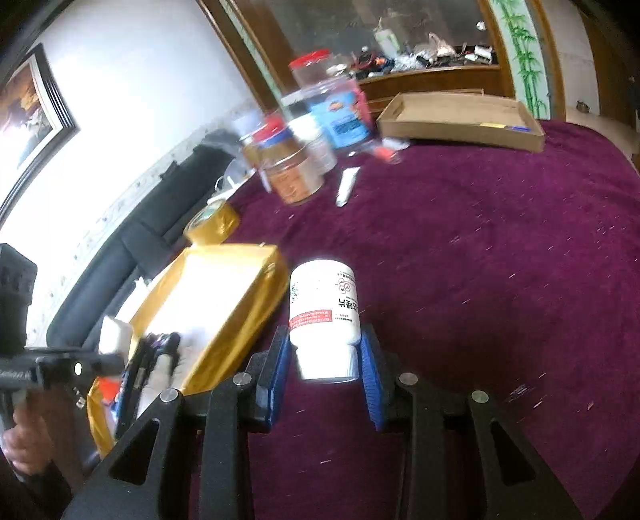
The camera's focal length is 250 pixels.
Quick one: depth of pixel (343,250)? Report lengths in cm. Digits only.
27.2
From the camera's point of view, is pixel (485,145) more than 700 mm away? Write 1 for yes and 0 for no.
0
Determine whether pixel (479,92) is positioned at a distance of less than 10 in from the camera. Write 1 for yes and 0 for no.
0
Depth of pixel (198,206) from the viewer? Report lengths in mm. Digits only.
1195
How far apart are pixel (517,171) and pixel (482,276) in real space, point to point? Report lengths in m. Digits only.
0.203
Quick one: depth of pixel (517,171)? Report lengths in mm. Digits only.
239
